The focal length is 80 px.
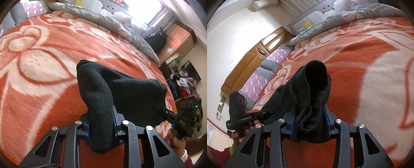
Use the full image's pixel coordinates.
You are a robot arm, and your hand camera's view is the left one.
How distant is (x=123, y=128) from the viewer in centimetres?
7.0

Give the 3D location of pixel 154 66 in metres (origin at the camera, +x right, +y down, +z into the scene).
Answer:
(0.687, -0.269, 0.852)

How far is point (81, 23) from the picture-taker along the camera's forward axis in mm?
547

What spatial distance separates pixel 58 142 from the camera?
0.177 ft

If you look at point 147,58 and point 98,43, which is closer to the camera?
point 98,43

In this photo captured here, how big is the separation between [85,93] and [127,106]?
0.078 metres

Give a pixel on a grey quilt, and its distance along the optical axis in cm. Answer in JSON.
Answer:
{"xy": [103, 21], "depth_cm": 66.0}

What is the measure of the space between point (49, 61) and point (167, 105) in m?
0.817

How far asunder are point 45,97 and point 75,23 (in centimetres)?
67.1

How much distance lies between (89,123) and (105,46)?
481mm

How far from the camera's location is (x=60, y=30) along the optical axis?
34.5 cm

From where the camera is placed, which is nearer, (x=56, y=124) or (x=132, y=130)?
(x=132, y=130)

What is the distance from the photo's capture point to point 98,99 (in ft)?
0.301

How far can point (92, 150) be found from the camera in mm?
69

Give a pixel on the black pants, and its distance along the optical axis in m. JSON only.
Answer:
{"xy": [123, 90], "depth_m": 0.140}

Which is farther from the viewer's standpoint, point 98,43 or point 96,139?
point 98,43

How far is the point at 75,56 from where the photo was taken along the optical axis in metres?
0.292

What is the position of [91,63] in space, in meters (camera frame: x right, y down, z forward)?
(-0.020, -0.043, 0.143)

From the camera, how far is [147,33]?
4.497 feet
